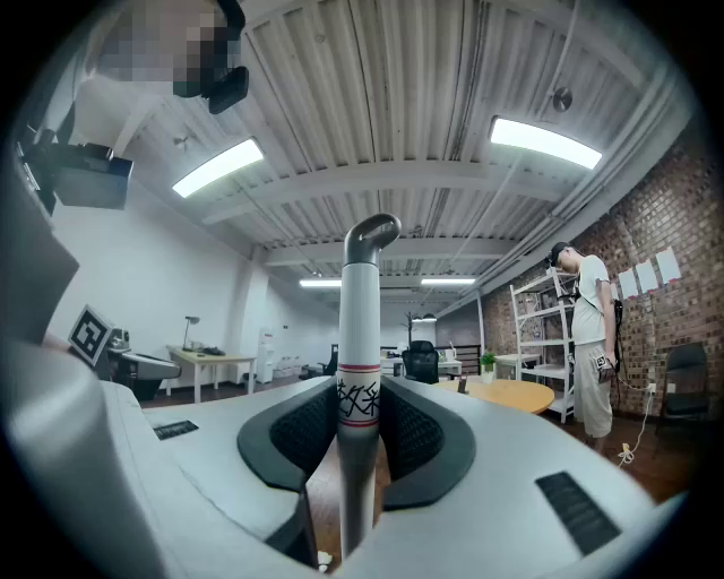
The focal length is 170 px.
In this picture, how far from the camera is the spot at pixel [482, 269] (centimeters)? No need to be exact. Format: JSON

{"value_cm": 509}

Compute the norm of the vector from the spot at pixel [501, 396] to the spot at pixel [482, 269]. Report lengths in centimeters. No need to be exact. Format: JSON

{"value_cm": 516}

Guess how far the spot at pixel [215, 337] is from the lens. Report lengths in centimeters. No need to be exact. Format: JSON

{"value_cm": 330}

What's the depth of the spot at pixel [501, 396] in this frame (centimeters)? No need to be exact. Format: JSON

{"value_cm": 110}

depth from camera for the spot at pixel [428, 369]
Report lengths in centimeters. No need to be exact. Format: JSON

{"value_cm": 254}

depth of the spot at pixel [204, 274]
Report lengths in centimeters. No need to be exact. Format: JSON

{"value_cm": 302}

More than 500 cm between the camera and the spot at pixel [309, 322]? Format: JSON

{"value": true}

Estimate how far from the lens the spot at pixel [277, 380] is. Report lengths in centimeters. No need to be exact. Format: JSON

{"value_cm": 471}

